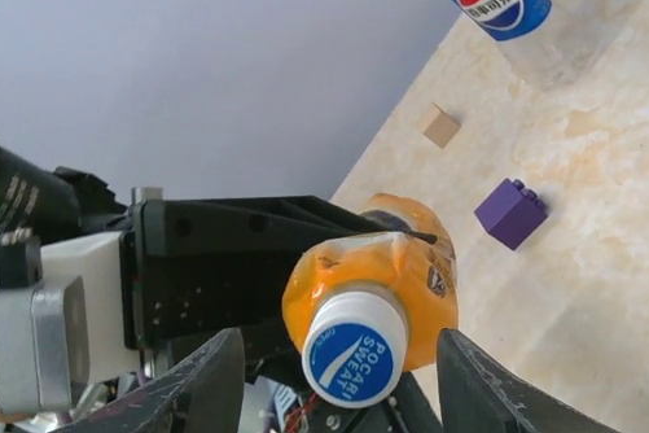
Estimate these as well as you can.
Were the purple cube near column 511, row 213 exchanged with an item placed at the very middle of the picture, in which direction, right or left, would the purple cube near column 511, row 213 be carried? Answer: left
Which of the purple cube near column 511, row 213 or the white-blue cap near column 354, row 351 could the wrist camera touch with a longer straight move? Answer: the purple cube
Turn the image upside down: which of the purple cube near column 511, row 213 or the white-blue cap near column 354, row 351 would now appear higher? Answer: the white-blue cap
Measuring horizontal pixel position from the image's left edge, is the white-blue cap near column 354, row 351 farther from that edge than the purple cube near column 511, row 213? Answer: no
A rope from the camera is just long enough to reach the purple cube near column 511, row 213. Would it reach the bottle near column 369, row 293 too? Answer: yes
